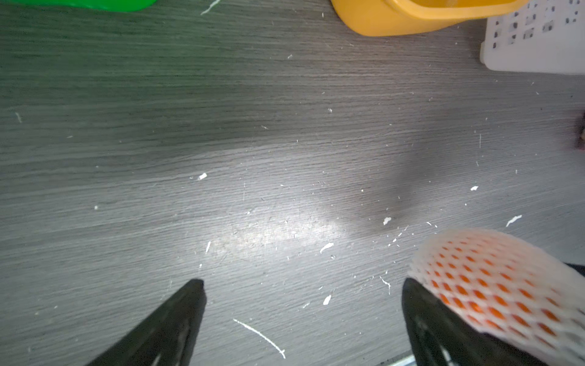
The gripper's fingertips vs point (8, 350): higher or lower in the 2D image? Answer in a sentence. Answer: The gripper's fingertips are higher in the 2D image.
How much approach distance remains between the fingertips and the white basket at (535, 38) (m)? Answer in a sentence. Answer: In the pointing direction, the distance still to close between the jaws and the white basket at (535, 38) is 0.138 metres.
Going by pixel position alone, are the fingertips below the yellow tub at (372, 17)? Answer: Yes.
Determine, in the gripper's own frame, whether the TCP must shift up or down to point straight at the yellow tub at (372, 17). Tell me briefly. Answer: The gripper should go up.
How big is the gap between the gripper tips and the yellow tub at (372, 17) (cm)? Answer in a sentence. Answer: The straight-line distance between the gripper tips and the yellow tub at (372, 17) is 16.6 centimetres.
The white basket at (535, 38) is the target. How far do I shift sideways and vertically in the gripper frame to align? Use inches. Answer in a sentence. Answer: Move the gripper 7.8 inches to the right and 4.2 inches up.
